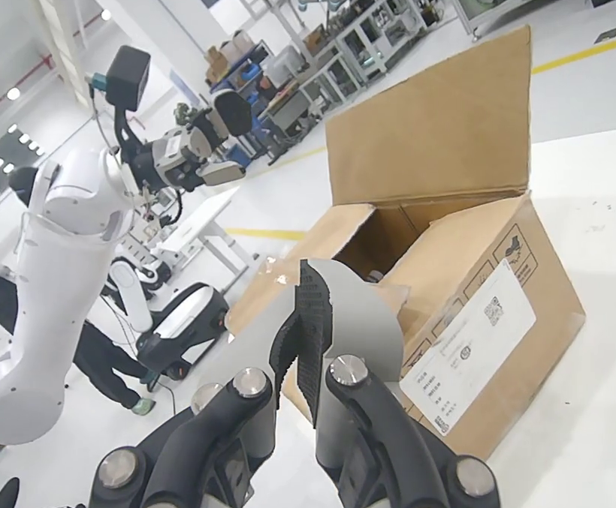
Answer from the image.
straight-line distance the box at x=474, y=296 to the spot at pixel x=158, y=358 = 2.214m.
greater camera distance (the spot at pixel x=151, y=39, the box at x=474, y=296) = The spot at pixel x=151, y=39.
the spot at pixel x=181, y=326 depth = 2.194m.
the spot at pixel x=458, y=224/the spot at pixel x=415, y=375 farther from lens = The spot at pixel x=458, y=224.
